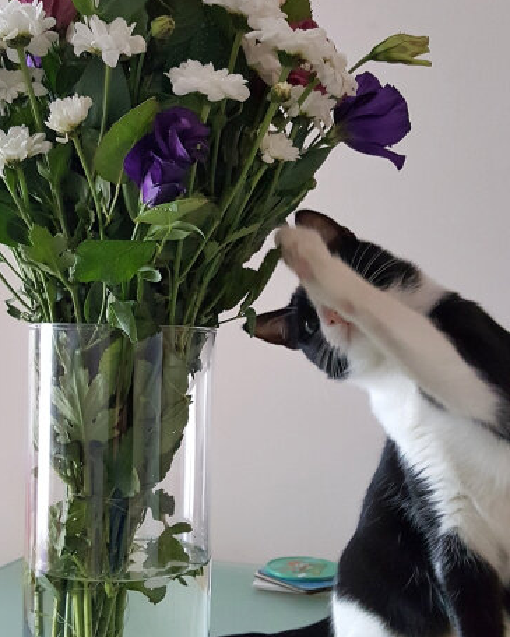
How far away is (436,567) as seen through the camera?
0.75 meters

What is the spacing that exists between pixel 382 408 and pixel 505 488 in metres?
0.15

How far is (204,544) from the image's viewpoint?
1.90ft

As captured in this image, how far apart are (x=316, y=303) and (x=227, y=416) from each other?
1.81 feet

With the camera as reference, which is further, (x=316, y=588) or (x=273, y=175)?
(x=316, y=588)

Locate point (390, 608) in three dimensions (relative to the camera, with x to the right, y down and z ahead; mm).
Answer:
(130, 278, 786)

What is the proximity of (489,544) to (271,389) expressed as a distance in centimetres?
55

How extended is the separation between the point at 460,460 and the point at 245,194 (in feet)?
1.13

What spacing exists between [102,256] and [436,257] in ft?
2.58

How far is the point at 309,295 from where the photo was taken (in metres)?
0.73

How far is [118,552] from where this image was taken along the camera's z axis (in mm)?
523

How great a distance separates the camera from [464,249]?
1.16 m

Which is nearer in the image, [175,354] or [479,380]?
[175,354]

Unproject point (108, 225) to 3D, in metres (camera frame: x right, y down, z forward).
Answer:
(-0.09, -0.06, 0.50)

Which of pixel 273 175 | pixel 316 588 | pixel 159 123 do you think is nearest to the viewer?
pixel 159 123

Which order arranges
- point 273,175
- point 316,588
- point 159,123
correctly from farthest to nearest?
point 316,588 → point 273,175 → point 159,123

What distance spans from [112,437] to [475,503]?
1.22 feet

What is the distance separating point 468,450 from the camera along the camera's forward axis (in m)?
0.73

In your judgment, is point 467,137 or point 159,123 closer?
point 159,123

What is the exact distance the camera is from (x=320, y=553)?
124 cm

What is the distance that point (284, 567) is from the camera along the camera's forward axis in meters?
1.11

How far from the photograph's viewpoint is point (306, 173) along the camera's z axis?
0.56 metres

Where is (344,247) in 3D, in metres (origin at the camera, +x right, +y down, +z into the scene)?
(0.09, -0.07, 0.83)
